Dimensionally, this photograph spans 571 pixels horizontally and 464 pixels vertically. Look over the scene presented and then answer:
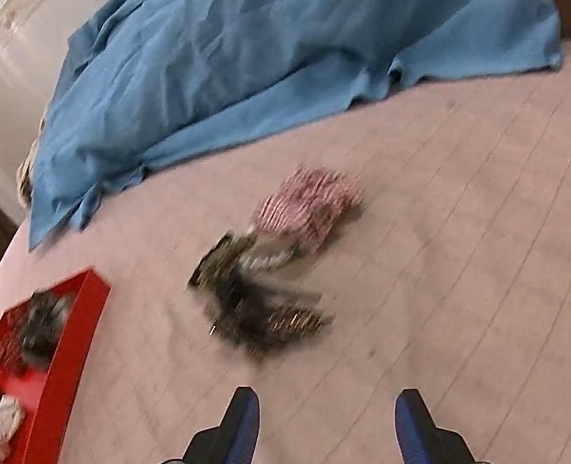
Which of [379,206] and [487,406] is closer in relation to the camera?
[487,406]

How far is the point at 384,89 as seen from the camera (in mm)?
439

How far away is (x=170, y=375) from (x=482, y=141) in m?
0.33

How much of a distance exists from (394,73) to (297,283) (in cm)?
31.3

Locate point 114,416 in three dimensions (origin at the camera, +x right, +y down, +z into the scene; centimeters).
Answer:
(-14.6, 14.4, 26.6)

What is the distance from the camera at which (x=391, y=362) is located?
0.20 m

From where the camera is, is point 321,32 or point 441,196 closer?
point 441,196

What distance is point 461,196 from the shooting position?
267mm

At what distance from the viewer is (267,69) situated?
1.649ft

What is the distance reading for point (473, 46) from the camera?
1.360 ft

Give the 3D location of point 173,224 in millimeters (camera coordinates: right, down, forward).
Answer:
(-132, -12, 440)

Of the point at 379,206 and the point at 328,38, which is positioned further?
the point at 328,38

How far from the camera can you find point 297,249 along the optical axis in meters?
0.30

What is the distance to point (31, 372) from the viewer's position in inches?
14.52

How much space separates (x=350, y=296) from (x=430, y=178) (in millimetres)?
125

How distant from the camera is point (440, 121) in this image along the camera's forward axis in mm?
352

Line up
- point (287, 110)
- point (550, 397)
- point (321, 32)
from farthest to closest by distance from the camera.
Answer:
point (287, 110)
point (321, 32)
point (550, 397)

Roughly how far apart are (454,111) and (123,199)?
1.653 feet

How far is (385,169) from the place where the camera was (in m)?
0.33

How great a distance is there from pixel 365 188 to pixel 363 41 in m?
0.26

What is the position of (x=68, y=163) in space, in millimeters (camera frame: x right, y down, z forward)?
(-411, -145, 635)

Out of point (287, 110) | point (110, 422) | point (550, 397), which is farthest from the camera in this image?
point (287, 110)

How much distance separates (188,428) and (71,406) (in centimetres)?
16.1
